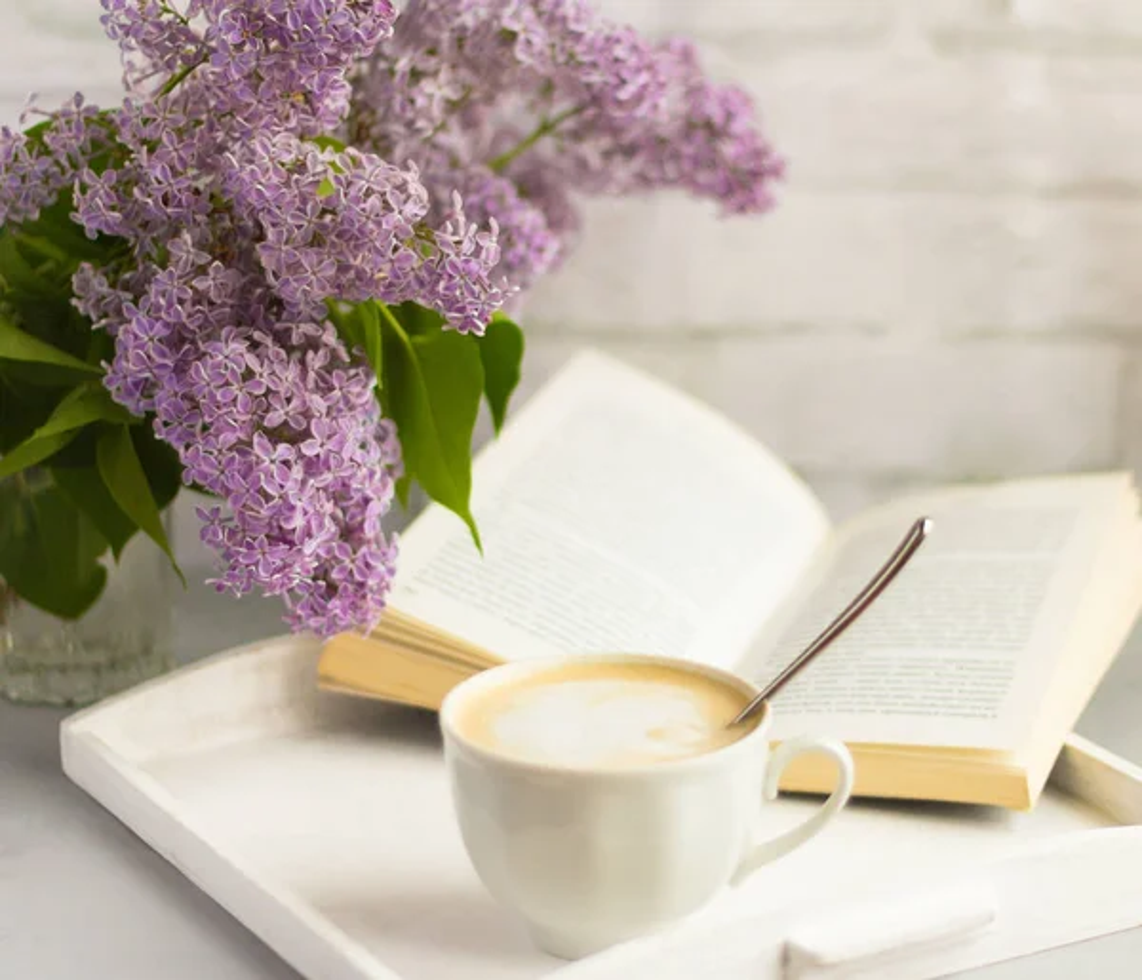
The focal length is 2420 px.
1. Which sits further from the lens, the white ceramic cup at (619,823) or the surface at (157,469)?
surface at (157,469)
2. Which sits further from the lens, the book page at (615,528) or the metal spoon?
book page
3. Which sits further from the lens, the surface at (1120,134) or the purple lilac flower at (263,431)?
surface at (1120,134)
